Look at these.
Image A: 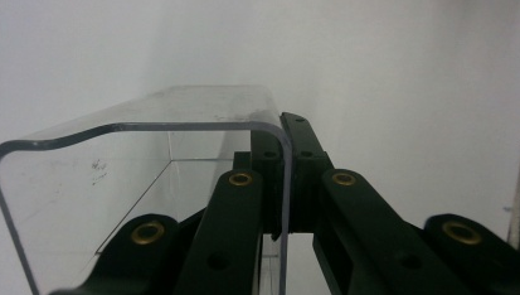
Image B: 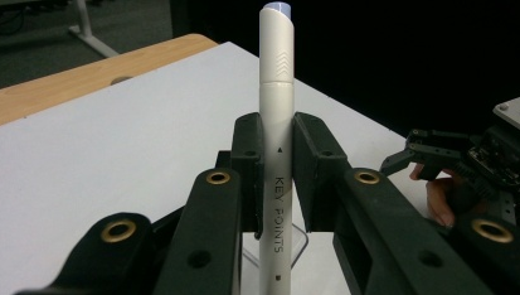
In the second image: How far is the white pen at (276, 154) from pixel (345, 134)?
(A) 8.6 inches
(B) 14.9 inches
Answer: B
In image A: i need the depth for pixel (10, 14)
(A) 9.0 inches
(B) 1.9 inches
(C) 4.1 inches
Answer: A
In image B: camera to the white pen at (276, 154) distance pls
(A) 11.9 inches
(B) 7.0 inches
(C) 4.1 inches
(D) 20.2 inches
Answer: C
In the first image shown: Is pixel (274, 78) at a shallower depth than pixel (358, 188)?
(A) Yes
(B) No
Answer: B
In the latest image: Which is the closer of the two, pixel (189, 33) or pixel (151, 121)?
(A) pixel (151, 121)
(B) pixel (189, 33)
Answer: A
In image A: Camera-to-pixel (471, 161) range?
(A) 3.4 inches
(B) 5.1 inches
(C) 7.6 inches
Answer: C
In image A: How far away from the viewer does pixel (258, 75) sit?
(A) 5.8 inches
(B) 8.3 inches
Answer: B
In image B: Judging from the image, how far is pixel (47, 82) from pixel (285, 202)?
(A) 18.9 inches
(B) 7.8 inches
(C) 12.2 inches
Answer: A
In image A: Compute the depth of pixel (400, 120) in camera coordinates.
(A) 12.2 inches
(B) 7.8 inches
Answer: B
